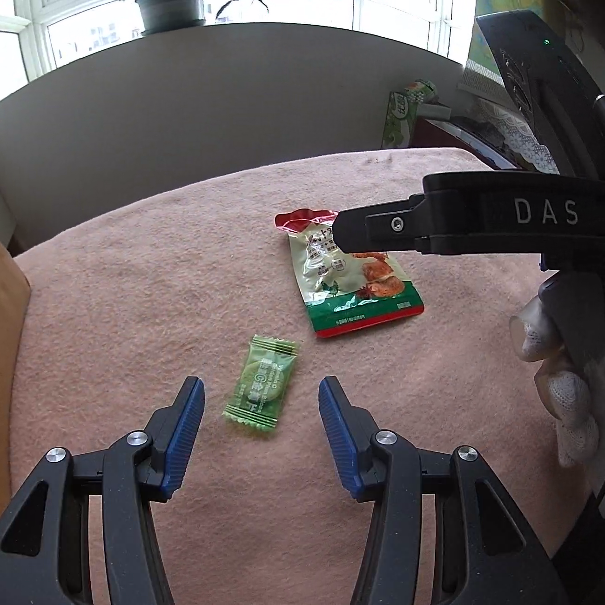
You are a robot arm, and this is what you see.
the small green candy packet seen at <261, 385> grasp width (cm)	2.3
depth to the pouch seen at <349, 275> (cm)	16.3
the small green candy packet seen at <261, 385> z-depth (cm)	13.2
